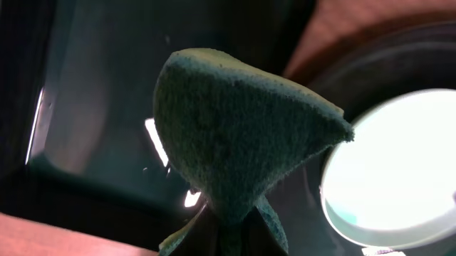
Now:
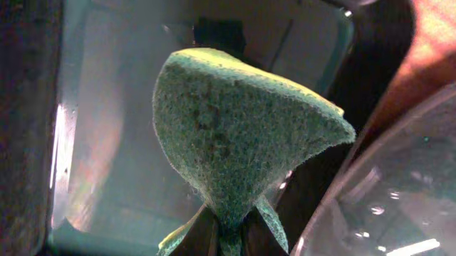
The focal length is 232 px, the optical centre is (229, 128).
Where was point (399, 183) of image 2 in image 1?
hidden
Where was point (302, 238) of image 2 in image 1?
hidden
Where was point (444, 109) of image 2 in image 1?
[361, 71]
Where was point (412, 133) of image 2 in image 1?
[338, 89]
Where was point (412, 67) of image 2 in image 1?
[337, 35]
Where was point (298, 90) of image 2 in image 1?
on the gripper
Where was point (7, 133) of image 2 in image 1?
[8, 41]
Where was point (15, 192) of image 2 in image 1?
[7, 99]
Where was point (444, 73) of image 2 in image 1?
[361, 43]
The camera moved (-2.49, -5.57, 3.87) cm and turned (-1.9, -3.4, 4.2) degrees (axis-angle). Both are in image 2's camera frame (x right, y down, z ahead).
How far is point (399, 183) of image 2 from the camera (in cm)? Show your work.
In image 1: hidden, so can't triangulate
Depth by eye ≈ 19.0 cm
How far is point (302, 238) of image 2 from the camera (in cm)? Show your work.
In image 1: hidden, so can't triangulate
Depth by eye ≈ 15.5 cm
